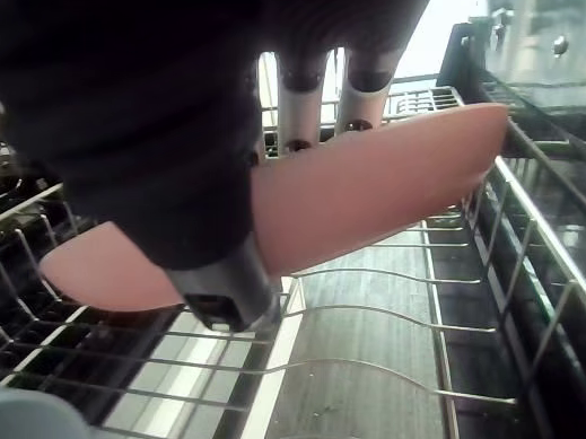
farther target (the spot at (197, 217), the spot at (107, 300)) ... the spot at (107, 300)
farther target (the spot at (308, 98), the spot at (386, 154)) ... the spot at (308, 98)
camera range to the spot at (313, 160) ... 10 cm
